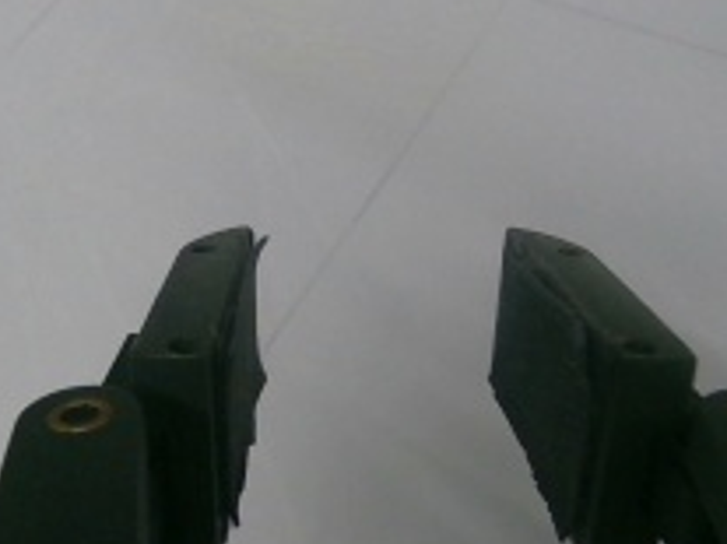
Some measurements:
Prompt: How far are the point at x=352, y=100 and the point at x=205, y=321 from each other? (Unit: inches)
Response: 4.5 inches

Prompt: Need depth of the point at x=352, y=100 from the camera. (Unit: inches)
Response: 7.3 inches

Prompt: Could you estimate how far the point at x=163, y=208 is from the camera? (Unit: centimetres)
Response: 18.0 centimetres

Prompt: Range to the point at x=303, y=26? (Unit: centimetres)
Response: 19.8 centimetres

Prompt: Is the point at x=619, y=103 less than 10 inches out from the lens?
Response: yes

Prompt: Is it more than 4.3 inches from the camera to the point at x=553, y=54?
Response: yes

